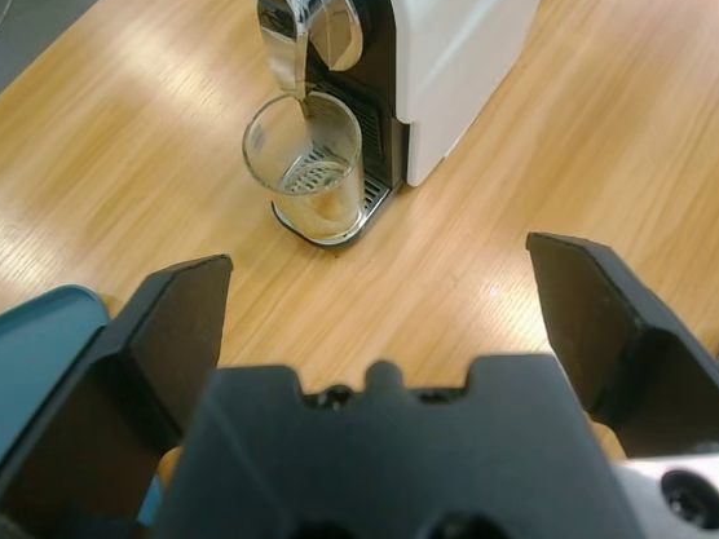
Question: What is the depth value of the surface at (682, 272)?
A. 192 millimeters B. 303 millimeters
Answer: B

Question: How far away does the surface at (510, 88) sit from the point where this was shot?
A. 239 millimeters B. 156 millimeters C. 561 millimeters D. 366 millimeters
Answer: D

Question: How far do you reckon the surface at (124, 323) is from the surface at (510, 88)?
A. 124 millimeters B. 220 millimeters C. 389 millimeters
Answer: C

